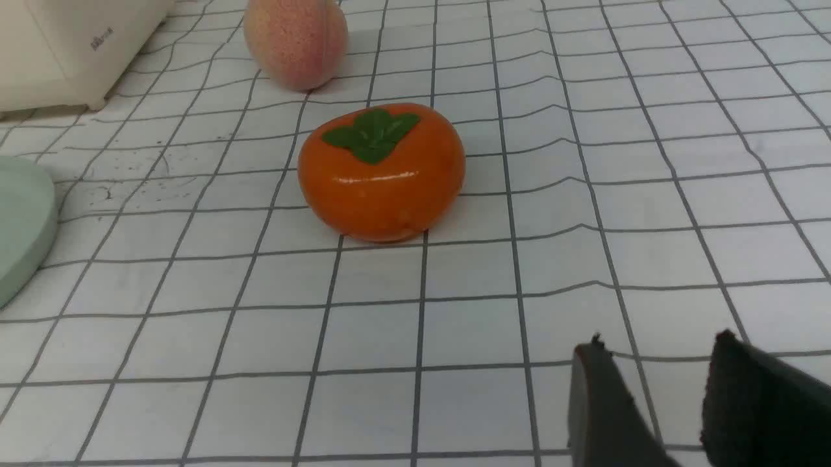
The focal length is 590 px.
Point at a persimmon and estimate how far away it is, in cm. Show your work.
Location: (382, 156)
Edge pixels: (305, 198), (463, 151)
Apparent span = sqrt((463 - 305)^2 + (198 - 151)^2) = 165 px
Actual span: about 8.5 cm
Depth = focal length * actual span / apparent span = 590 * 8.5 / 165 = 30.4 cm
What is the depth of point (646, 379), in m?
0.242
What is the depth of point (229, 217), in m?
0.355
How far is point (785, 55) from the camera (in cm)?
40.5
